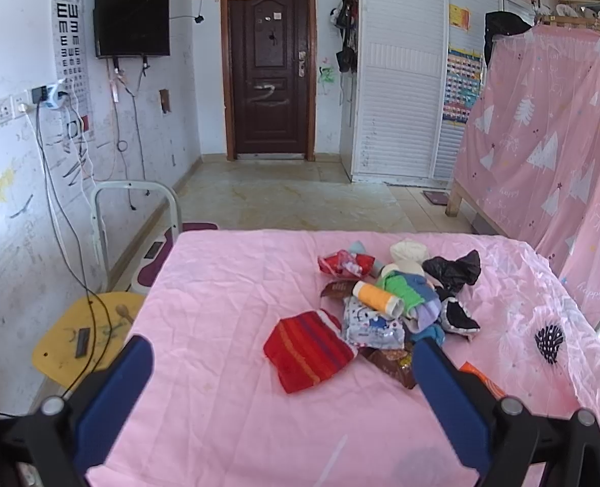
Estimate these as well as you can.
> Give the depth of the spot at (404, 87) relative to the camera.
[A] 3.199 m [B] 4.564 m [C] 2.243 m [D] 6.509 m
[C]
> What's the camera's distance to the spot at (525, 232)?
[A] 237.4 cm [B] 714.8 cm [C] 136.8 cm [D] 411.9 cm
[C]
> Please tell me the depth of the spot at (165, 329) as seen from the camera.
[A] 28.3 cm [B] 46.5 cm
[A]
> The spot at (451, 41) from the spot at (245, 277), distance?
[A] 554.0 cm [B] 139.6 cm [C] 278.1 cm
[C]
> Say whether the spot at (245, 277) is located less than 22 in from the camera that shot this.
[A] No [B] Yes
[B]
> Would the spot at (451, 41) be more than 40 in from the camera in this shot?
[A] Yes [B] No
[A]
